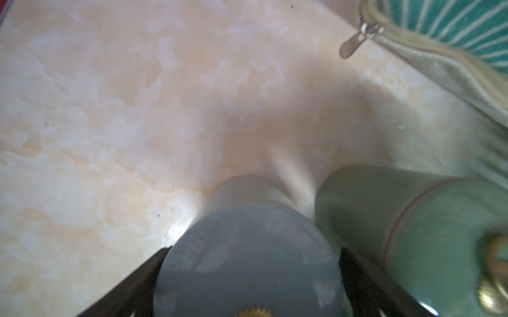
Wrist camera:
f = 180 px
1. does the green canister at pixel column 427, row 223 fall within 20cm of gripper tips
Yes
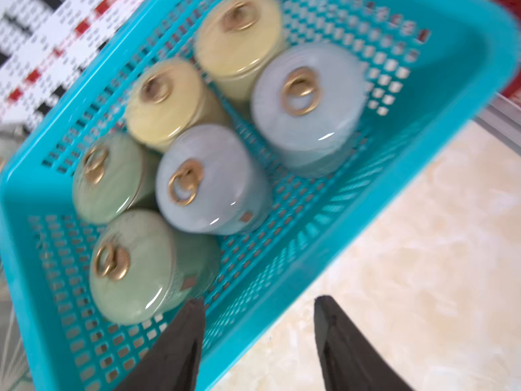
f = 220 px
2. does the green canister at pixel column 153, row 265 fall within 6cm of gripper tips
No
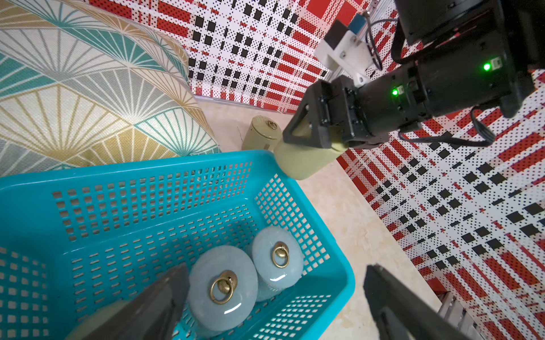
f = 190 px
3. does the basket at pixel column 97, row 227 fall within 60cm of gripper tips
Yes
